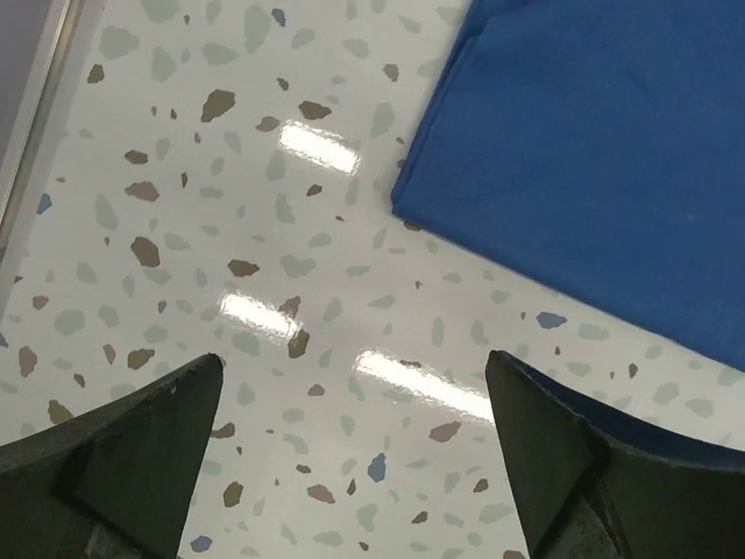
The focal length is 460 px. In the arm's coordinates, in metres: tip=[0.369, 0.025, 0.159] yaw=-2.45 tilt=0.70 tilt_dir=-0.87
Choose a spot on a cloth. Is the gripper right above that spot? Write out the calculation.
Cloth: at (577, 154)
Where the gripper would land: (364, 289)
Offset right in the picture ≈ 0.132 m
Offset up in the picture ≈ 0.086 m
Picture right, in the arm's axes = (cos(yaw), sin(yaw)) = (cos(-2.45), sin(-2.45)) = (-0.770, -0.638)
Picture up, in the arm's axes = (-sin(yaw), cos(yaw)) = (0.638, -0.770)
Move = offset right * picture right + offset up * picture up = 0.132 * (-0.770, -0.638) + 0.086 * (0.638, -0.770) = (-0.047, -0.150) m
Goal = tip + move = (0.369, 0.025) + (-0.047, -0.150) = (0.322, -0.125) m
Distance to move = sqrt((-0.047)^2 + (-0.150)^2) = 0.157 m
Lined up (within 0.02 m)? 0.157 >= 0.02, so no
